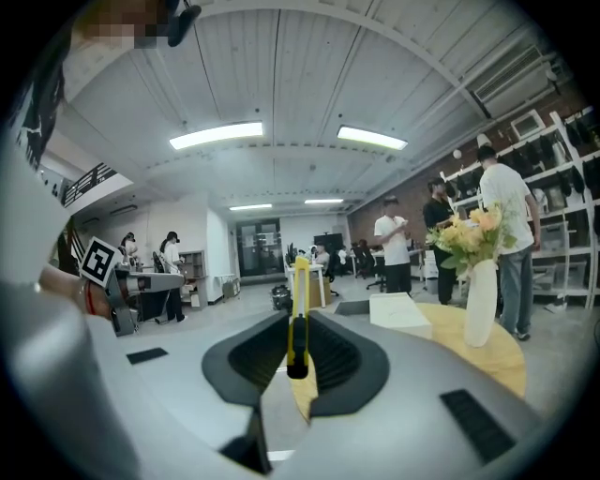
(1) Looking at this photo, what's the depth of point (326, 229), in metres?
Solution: Roughly 5.62 m.
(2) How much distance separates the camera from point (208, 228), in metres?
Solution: Its depth is about 3.28 m.
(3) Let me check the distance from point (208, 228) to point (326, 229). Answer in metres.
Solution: roughly 4.15 m
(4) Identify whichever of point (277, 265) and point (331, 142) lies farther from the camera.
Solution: The more distant is point (277, 265).
